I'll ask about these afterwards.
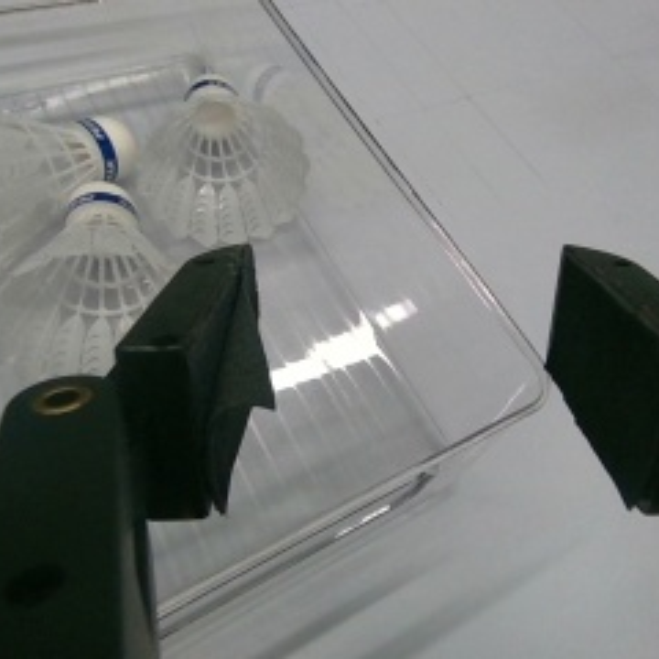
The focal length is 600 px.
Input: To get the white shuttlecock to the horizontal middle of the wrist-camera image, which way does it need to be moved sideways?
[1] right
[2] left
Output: [1] right
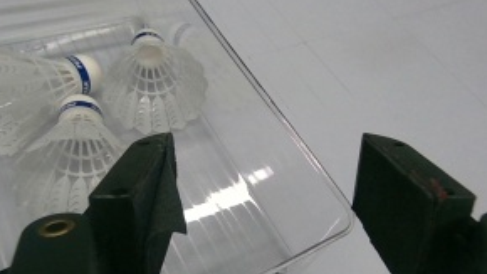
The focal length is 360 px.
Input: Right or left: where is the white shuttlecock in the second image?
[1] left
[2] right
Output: [1] left
